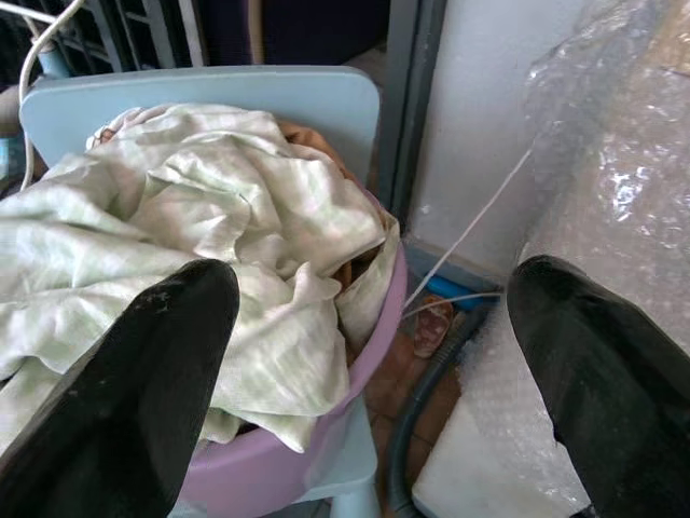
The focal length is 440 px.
Q: how far away is the surface at (304, 183) from the camera in this shot
[A] 3 inches [B] 5 inches [C] 13 inches [D] 8 inches
A: C
Q: Tell me the distance between the surface at (201, 370) and the surface at (285, 257).
[A] 8 inches [B] 11 inches
A: A
Q: Is the separation between the surface at (201, 370) and the camera under 2 inches?
[A] Yes [B] No
A: B
Q: As seen in the photo, which lies farther from the camera: the surface at (92, 250) or the surface at (389, 51)?
[A] the surface at (389, 51) [B] the surface at (92, 250)
A: A
